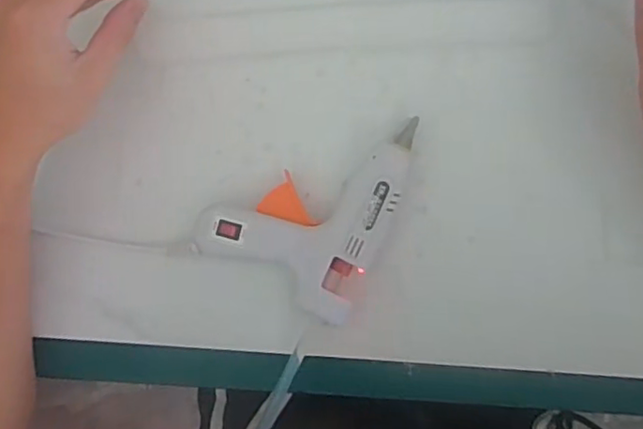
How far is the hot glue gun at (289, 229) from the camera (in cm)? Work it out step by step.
Endpoints: (418, 117), (313, 316)
Actual size ≈ 14.5 cm
Size in pixels = sqrt((418 - 313)^2 + (316 - 117)^2) = 225 px
Focal length ≈ 580 px
Depth = focal length * actual size / size in pixels = 580 * 14.5 / 225 = 37.4 cm
